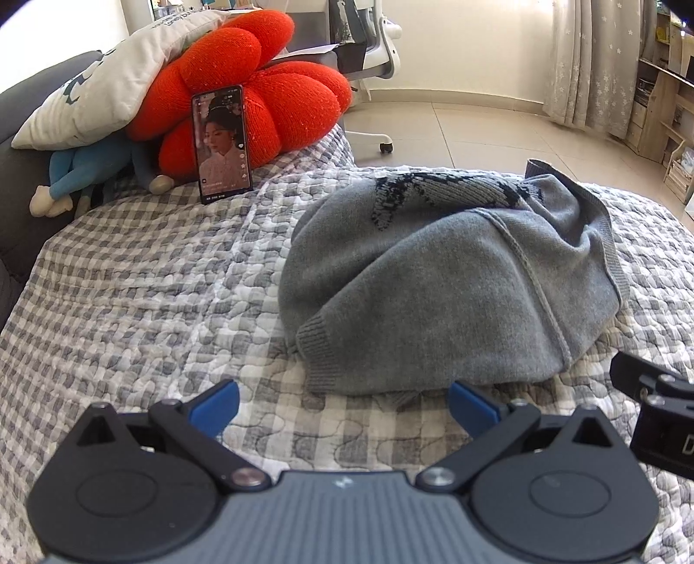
(1) Report the depth value at pixel (339, 460).
a. 17cm b. 27cm c. 44cm d. 11cm
Solution: a
(2) So is pixel (425, 359) further from the camera than 40cm, would you say?
a. Yes b. No
Solution: b
(3) I want to know how far pixel (423, 342) is from the camera.
a. 9cm b. 17cm
Solution: b
(4) Estimate the camera's range to pixel (490, 431).
a. 5cm b. 7cm c. 11cm
Solution: b
